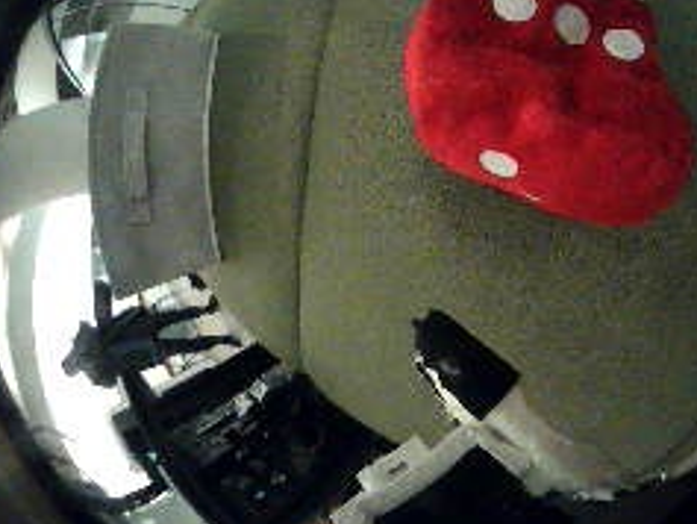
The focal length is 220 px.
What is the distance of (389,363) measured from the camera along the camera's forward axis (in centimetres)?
18.3

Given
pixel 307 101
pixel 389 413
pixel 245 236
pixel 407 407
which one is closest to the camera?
pixel 307 101

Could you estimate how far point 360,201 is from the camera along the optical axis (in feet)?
0.485

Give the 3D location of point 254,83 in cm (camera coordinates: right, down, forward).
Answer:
(-10.8, -18.1, 17.9)

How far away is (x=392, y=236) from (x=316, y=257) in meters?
0.080

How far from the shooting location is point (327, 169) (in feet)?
0.513

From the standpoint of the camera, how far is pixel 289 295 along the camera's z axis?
0.807ft

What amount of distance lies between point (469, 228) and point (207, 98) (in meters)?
0.339

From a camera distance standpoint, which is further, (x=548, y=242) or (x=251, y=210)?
(x=251, y=210)

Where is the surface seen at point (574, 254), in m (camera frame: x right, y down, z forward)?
(0.114, 0.001, 0.076)

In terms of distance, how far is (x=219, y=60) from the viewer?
0.202 meters

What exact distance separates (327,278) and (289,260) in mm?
53

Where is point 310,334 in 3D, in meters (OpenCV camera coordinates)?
(-0.043, 0.080, 0.245)

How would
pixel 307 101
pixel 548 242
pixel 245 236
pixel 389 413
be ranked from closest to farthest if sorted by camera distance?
pixel 548 242 → pixel 307 101 → pixel 389 413 → pixel 245 236

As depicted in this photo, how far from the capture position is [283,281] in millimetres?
242

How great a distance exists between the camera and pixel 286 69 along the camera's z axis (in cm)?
14.9

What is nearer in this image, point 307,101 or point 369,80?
point 369,80

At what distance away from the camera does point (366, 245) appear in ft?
0.513

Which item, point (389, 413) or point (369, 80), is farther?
point (389, 413)

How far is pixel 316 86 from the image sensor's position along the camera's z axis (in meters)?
0.139

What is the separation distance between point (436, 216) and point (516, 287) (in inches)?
2.43

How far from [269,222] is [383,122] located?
0.506 ft

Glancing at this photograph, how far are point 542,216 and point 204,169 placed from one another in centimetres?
35.5
